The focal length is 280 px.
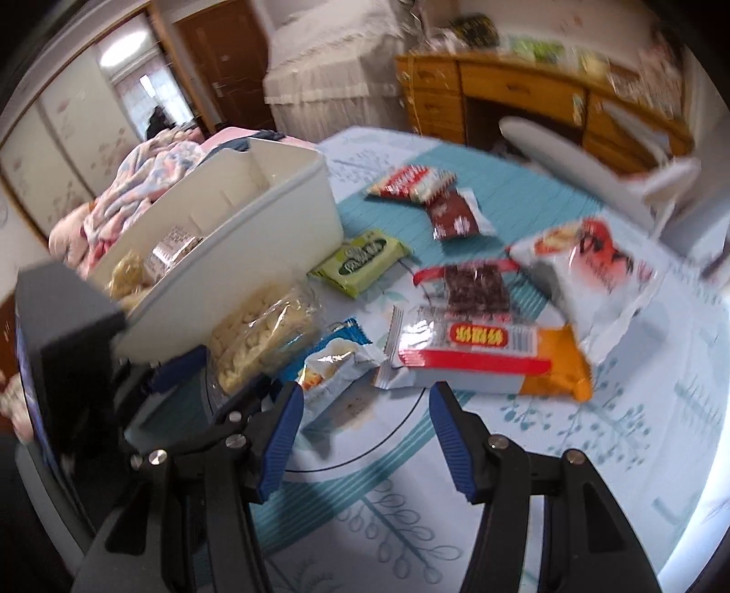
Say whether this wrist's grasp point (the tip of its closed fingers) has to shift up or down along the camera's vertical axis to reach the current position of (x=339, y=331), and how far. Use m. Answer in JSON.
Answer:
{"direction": "up", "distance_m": 0.025}

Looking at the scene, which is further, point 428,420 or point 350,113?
point 350,113

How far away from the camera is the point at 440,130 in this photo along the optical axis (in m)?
1.012

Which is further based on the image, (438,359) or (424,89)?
(424,89)

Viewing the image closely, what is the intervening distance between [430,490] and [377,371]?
0.082 meters

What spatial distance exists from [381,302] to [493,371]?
0.328ft

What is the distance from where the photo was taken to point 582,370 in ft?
0.421

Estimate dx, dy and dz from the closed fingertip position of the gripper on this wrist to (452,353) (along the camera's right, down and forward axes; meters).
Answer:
(0.047, -0.015, 0.019)

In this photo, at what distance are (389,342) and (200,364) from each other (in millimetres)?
140

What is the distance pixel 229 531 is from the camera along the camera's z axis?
0.043 meters

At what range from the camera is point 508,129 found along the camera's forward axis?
271mm

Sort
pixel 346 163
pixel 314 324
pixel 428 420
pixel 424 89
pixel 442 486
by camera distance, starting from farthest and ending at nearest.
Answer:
pixel 424 89 > pixel 346 163 > pixel 314 324 > pixel 428 420 > pixel 442 486

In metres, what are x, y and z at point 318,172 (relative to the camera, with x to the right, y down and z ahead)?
(-0.034, -0.101, 0.179)

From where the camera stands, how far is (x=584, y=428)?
4.81 inches

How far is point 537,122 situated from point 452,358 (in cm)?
109.5

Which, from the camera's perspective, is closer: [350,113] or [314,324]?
[314,324]

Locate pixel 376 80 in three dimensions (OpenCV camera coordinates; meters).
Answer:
(0.050, -1.109, 0.982)

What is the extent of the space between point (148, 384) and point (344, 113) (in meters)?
1.620

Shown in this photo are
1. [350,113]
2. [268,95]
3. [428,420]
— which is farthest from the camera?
[268,95]

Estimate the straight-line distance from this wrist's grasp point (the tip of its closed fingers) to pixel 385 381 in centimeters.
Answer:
4.1

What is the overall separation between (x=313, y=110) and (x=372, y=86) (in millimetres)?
583

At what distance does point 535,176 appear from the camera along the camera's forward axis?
0.252 metres

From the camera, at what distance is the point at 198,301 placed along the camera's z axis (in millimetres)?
177

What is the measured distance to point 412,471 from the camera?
0.141 m

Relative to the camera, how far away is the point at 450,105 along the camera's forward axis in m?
0.866

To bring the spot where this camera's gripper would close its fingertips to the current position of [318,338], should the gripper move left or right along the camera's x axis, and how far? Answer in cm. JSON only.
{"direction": "left", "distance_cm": 3.4}

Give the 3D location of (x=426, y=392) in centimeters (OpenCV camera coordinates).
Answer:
(3.7, 4.8, 16.5)
